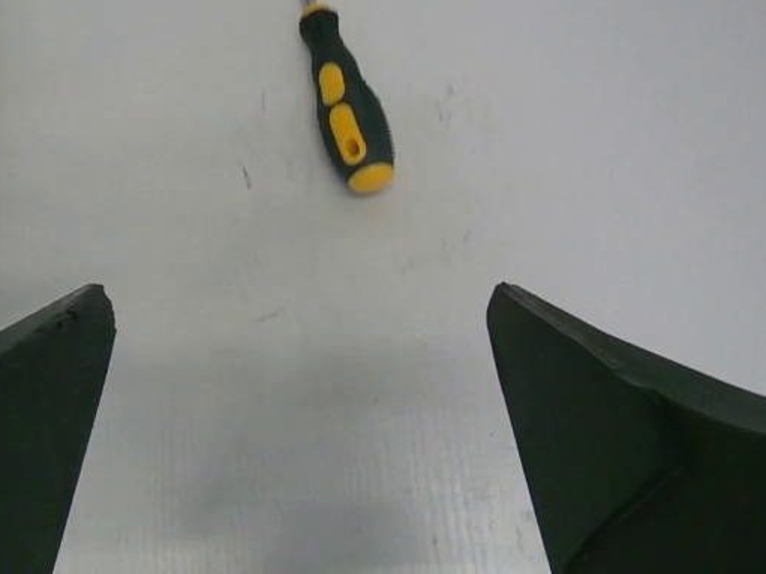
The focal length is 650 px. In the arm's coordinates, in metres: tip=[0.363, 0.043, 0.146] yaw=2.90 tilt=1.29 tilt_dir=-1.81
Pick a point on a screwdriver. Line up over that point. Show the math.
Screwdriver: at (347, 102)
Going straight down, the gripper lands at: (310, 382)
Gap right in the picture ≈ 0.017 m
Gap up in the picture ≈ 0.118 m
Picture right, in the arm's axes = (cos(yaw), sin(yaw)) = (cos(2.90), sin(2.90)) = (-0.971, 0.239)
Picture up, in the arm's axes = (-sin(yaw), cos(yaw)) = (-0.239, -0.971)
Move = gap right * picture right + gap up * picture up = 0.017 * (-0.971, 0.239) + 0.118 * (-0.239, -0.971) = (-0.045, -0.111) m
New position = tip + move = (0.363, 0.043) + (-0.045, -0.111) = (0.318, -0.068) m
Length of the move = sqrt((-0.045)^2 + (-0.111)^2) = 0.120 m
Lined up before moving (within 0.02 m)? 0.120 >= 0.02, so no
